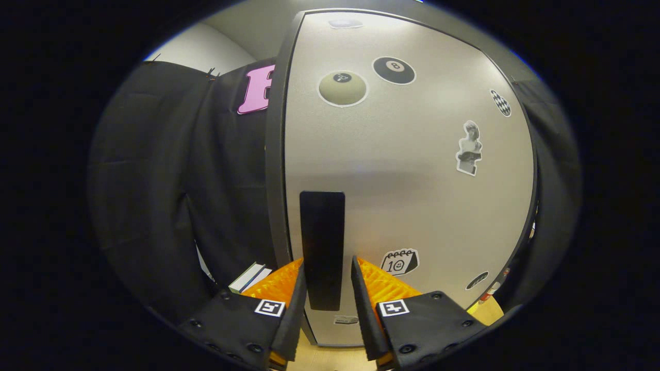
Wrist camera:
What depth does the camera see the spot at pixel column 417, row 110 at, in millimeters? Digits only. 115
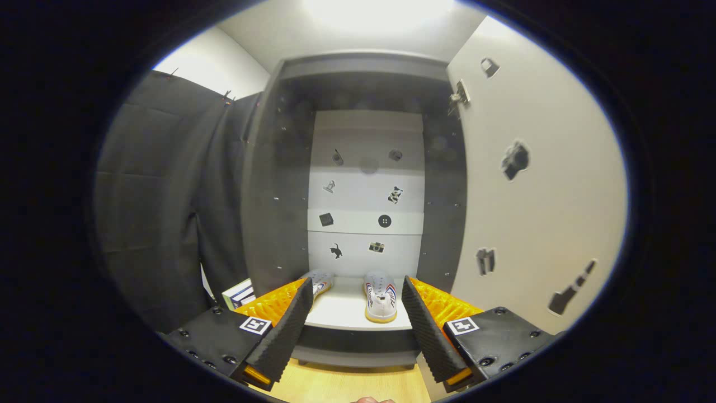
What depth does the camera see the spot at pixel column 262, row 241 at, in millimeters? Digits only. 280
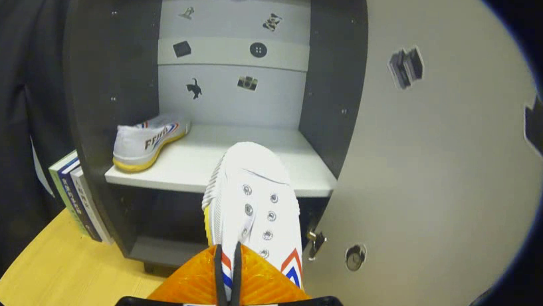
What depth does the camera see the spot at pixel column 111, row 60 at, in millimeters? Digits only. 226
